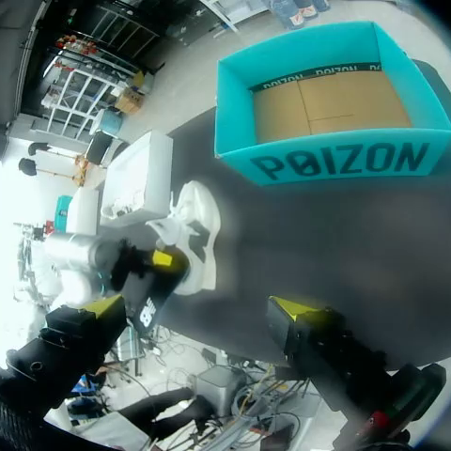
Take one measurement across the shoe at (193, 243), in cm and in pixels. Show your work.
Actual size ≈ 23.2 cm
Edges: (177, 203), (212, 289)
Apparent size = √((212 − 177)² + (289 − 203)²) = 93 px
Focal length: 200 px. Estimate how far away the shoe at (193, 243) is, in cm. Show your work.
Distance from the camera = focal length × actual size / apparent size = 200 × 23.2 / 93 = 49.9 cm
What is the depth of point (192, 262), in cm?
43.7
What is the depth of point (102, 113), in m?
2.941
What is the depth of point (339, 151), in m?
0.217
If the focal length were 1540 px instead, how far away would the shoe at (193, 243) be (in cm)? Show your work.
Distance from the camera = focal length × actual size / apparent size = 1540 × 23.2 / 93 = 384.2 cm
